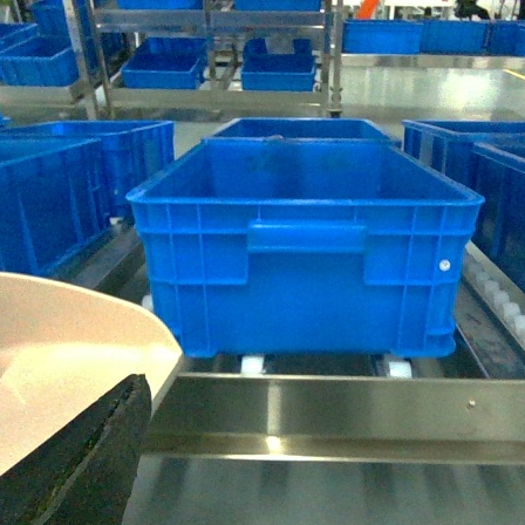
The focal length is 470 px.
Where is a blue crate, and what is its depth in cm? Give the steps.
Position in the image: (294, 246)
Opposite edges: (144, 247), (463, 247)
Span in the image = 463 - 144 = 319 px
Physical span ~ 28.6 cm
Depth = focal length * physical span / span in the image = 470 * 28.6 / 319 = 42.1 cm
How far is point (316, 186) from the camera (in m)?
0.816
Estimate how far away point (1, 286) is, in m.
0.287
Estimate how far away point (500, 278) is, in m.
0.715
